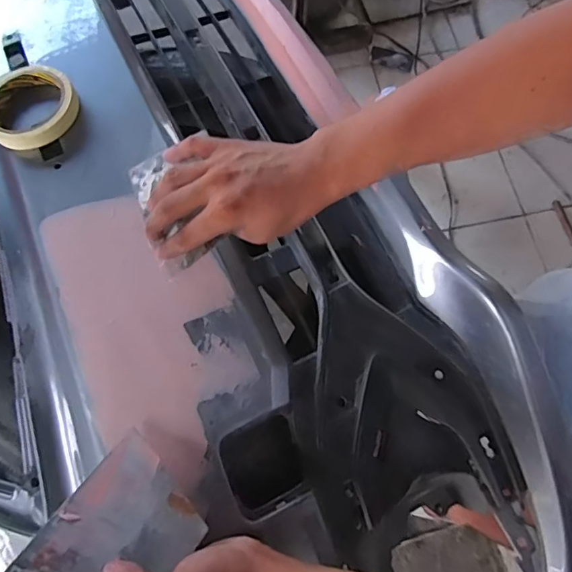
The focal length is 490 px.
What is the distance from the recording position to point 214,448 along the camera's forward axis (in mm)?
433

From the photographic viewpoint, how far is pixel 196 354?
1.452 ft

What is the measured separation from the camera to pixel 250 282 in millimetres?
481

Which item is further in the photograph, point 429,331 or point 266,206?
point 429,331

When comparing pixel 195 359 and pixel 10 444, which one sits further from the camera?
pixel 10 444

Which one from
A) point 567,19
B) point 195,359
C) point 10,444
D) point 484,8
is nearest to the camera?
point 567,19

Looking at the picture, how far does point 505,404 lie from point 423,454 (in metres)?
0.091

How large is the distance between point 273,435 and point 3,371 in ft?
0.923

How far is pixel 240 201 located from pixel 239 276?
0.403 ft

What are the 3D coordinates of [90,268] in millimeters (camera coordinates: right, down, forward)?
(-183, -18, 458)

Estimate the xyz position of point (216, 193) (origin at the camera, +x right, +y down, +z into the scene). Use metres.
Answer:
(-0.053, -0.071, 0.365)

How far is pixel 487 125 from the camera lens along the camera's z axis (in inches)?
13.79

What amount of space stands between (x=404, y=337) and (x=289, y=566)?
0.691ft

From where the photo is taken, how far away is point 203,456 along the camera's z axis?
1.412 ft

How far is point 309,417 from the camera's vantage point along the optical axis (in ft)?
1.512

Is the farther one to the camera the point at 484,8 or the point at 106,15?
the point at 484,8

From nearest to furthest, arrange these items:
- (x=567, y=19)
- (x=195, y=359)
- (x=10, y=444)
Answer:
(x=567, y=19), (x=195, y=359), (x=10, y=444)

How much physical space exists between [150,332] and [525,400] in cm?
34.4

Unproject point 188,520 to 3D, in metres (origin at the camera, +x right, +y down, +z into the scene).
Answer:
(-0.075, 0.176, 0.398)

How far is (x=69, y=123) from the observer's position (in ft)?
1.633

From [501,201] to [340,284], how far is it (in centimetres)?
120.6

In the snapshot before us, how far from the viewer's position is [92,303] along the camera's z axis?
0.451 m

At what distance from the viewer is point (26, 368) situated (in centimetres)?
46.7
